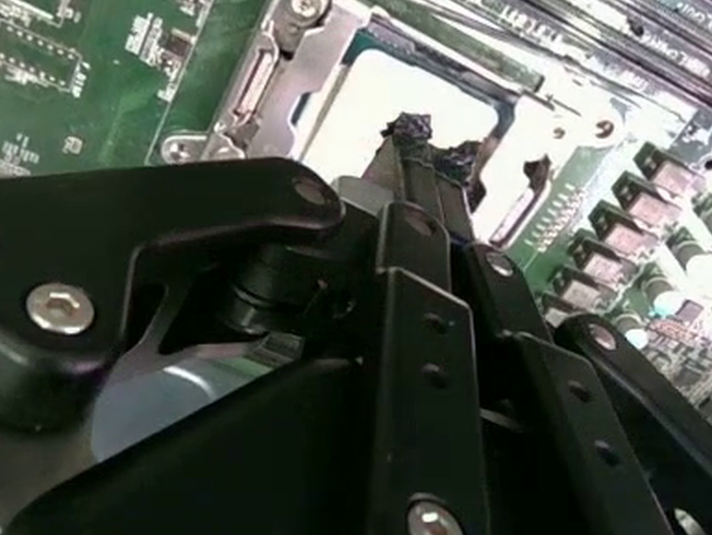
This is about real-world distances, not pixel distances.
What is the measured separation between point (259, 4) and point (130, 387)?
11.0 centimetres

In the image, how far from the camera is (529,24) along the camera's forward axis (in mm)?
170

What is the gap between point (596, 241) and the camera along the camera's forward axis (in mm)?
203

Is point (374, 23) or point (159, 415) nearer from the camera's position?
point (374, 23)

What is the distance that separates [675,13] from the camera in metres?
0.167

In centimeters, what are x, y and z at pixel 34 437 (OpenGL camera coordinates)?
(-3.1, -1.6, -7.1)

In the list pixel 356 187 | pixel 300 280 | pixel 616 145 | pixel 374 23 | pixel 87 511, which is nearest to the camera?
pixel 87 511

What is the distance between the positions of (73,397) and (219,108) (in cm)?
12.3

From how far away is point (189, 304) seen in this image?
10.6 centimetres

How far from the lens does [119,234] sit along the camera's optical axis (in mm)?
84

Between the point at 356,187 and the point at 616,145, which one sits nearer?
the point at 356,187

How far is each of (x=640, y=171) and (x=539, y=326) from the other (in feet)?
0.325

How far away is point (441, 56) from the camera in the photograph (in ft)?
0.565

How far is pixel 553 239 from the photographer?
205 mm

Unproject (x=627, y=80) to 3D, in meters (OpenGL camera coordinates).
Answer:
(0.067, 0.046, -0.177)

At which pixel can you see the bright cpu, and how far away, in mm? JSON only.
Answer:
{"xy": [370, 102], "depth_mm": 173}

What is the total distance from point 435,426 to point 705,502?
4.7 centimetres

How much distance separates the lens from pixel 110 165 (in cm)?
19.2
